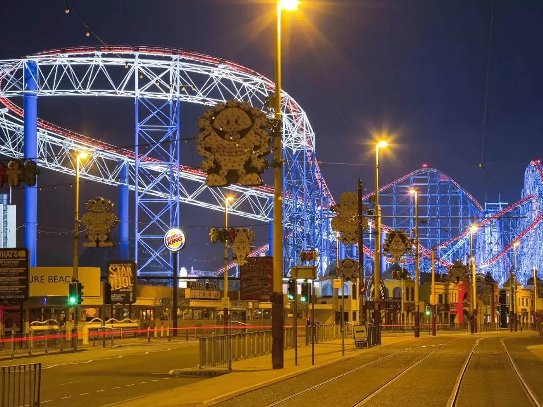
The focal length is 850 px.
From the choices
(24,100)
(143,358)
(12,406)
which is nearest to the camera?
(12,406)

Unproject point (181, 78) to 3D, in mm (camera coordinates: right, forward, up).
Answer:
(-8316, 78545, 11475)

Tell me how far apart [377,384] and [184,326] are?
46.7 meters

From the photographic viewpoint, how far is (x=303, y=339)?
53265mm

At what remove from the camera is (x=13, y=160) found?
33.1m

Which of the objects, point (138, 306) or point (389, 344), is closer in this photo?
point (389, 344)

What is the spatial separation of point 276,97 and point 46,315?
4098cm

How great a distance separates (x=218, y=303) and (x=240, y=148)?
165ft

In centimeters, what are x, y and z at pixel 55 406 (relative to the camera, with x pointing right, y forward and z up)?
(-452, 1779, -425)

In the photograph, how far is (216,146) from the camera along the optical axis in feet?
80.8

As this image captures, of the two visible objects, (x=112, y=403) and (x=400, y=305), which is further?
(x=400, y=305)

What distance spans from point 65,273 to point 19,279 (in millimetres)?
19905

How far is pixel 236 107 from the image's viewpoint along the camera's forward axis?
975 inches

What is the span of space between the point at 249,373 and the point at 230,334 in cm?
229

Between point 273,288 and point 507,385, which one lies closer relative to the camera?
point 507,385

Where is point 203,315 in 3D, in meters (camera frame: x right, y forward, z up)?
(-6.00, 74.78, -9.86)

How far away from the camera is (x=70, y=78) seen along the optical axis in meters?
73.6

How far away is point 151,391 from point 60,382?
3.96 metres

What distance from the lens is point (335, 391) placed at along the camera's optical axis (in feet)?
66.2

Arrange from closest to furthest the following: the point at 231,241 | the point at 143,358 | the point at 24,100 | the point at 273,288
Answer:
the point at 273,288, the point at 143,358, the point at 231,241, the point at 24,100

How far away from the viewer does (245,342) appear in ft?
101

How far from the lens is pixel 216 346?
26.8 meters

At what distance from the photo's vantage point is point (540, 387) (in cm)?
2133
